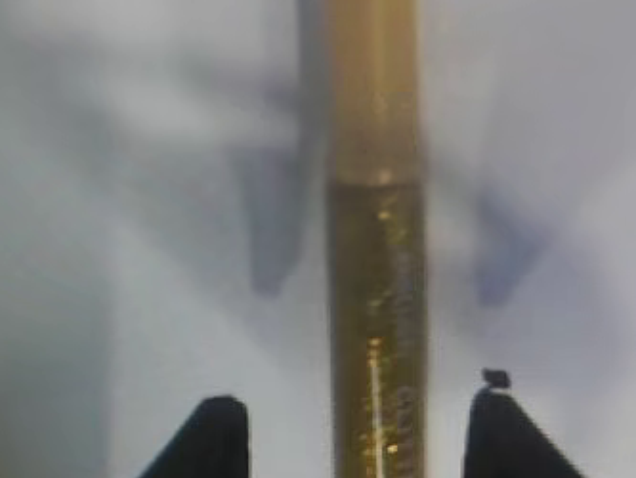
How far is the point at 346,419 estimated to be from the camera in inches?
5.44

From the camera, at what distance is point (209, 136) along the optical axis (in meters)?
0.139

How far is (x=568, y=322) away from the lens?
0.466 ft

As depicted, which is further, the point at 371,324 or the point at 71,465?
the point at 71,465

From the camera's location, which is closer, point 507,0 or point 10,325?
point 507,0

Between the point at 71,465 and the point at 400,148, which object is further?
the point at 71,465

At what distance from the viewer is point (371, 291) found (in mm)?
133

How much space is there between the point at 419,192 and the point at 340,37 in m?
0.025

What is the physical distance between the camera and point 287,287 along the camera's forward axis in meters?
0.145

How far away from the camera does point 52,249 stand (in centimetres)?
14.6

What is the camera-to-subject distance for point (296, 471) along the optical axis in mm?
154

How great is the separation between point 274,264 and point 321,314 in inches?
0.43

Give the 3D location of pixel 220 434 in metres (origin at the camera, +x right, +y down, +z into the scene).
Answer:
(-0.011, 0.022, 0.105)

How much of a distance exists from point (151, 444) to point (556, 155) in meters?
0.079

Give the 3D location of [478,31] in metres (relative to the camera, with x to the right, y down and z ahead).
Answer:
(0.023, -0.029, 0.131)

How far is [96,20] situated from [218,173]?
0.092ft

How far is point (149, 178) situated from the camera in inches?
5.58

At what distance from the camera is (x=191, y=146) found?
0.140m

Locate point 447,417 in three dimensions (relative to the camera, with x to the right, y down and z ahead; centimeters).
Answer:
(2.0, 2.8, 14.8)

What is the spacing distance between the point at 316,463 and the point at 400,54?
68mm

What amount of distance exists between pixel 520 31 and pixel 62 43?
6.6 centimetres
